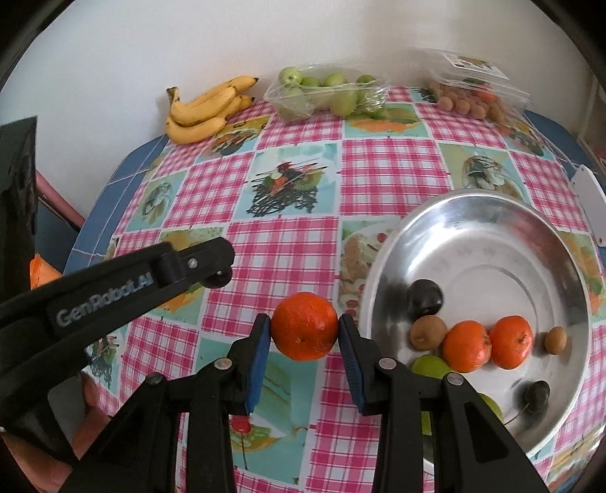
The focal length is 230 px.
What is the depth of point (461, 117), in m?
0.24
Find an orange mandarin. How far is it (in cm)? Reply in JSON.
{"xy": [305, 325], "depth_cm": 11.3}
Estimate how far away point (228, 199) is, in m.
0.27
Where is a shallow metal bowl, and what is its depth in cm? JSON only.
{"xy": [492, 212], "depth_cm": 15.6}
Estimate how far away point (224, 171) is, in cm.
30.2
